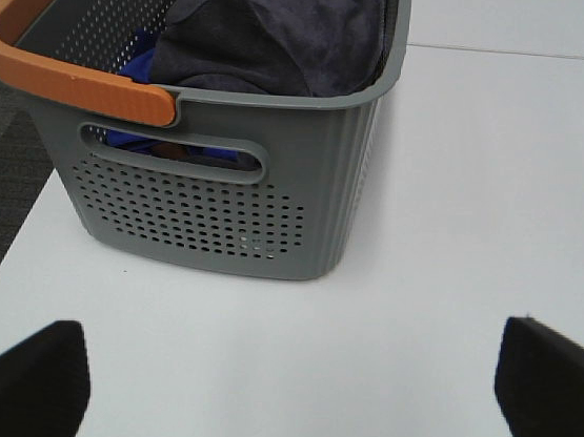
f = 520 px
<question>In gripper coordinates, how is the orange handle at pixel (75, 80) offset from the fingertips?</question>
<answer>Left by 11.8 centimetres; up by 4.2 centimetres; forward by 19.8 centimetres.</answer>
<question>how far till the fingertips are even with the grey perforated basket at pixel (221, 202)</question>
<answer>Roughly 23.9 centimetres.</answer>
